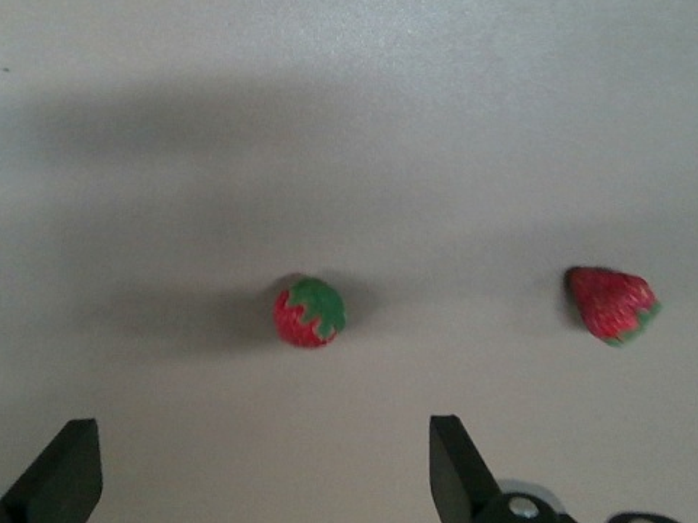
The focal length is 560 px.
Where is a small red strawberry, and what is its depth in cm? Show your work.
Pixel: (616, 301)
Edges: (591, 267), (636, 335)
Apparent size = √((636 - 591)² + (335 - 267)²) = 82 px
True size ≈ 3.4 cm
Depth = focal length · true size / apparent size = 560 · 3.4 / 82 = 23.2 cm
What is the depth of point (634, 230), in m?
0.26
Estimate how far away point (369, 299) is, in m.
0.27
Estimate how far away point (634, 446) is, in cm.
28.8
